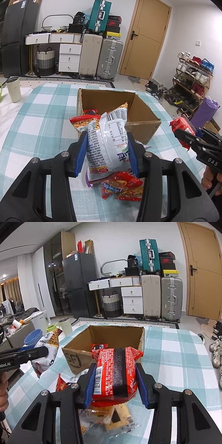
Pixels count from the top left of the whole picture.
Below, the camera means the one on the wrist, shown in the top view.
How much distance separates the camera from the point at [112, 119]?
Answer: 0.11 metres
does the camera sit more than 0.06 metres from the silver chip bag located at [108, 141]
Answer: Yes
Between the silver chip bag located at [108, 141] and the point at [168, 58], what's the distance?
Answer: 3.75 metres
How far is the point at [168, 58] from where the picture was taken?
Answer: 2.79 metres
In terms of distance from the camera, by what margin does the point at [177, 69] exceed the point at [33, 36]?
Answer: 0.76 metres
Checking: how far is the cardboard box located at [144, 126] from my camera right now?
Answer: 0.32 metres
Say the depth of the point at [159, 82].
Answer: 3.29 metres
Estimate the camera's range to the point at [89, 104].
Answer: 0.45 metres
